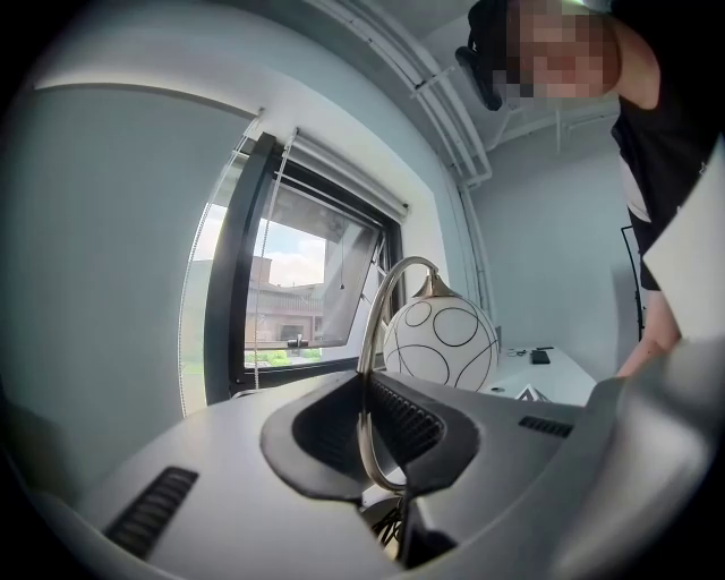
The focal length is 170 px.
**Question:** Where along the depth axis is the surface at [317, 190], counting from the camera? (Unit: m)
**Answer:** 0.695 m from the camera.

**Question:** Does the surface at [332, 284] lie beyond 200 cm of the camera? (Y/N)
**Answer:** N

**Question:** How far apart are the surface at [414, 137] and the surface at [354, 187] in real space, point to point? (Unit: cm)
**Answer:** My estimate is 77.2 cm.

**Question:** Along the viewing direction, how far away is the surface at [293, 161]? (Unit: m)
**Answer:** I'd estimate 0.522 m.

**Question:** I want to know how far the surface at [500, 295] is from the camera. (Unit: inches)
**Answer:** Maybe 60.4 in.

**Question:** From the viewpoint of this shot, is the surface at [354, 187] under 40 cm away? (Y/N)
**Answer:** N

